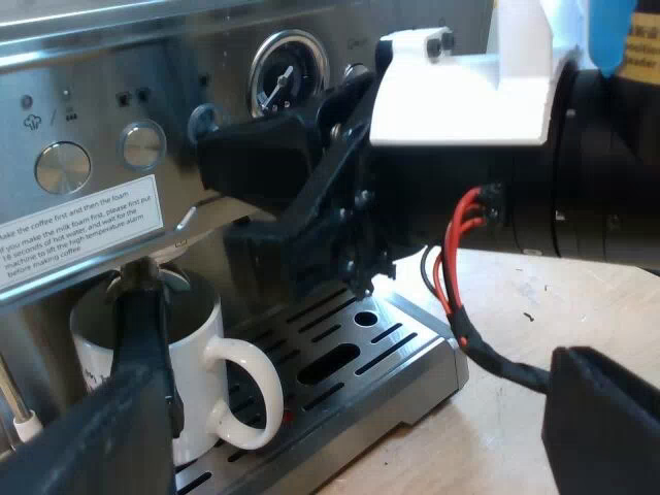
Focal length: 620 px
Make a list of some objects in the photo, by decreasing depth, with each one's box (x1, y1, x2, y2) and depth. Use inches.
- white mug: [70, 272, 284, 465]; 13.2 in
- black portafilter: [107, 258, 190, 438]; 11.0 in
- silver espresso machine: [0, 0, 493, 495]; 8.6 in

